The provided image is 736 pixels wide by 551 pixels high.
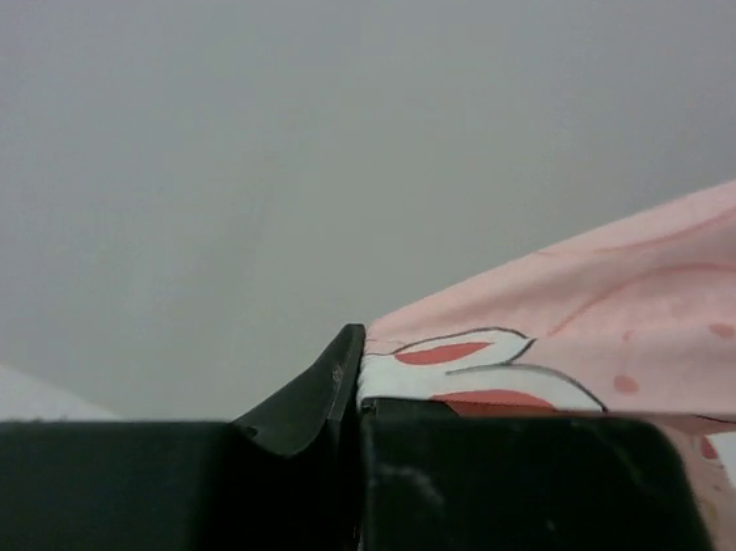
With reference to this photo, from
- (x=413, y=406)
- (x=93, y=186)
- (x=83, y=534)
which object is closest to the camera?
(x=83, y=534)

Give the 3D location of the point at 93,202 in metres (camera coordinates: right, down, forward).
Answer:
(-0.293, -0.078, 0.554)

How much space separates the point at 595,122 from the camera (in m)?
0.485

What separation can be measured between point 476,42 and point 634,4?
15.0 cm

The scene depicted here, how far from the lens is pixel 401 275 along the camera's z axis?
53.0 cm

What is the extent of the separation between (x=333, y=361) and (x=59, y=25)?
57.5 cm

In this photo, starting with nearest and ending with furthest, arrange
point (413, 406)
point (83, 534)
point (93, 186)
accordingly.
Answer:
point (83, 534), point (413, 406), point (93, 186)

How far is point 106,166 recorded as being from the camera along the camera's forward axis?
545 mm

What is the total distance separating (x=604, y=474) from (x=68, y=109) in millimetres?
629

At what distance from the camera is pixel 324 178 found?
526mm

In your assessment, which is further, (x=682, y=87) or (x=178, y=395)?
(x=178, y=395)

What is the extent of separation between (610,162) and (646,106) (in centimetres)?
6.0

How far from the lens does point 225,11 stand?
1.645ft

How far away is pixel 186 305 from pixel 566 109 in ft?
1.446

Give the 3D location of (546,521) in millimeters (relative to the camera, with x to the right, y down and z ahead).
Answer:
(11, 15, 30)

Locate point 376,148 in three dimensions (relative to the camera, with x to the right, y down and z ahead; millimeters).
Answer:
(9, -127, 516)

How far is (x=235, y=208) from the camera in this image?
0.538m

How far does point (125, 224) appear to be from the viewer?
1.819 ft

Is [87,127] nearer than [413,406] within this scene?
No

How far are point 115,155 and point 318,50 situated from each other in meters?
0.238

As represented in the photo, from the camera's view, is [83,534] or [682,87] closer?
[83,534]

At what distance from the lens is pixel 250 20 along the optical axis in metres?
0.501

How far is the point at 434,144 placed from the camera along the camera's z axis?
50.8 cm
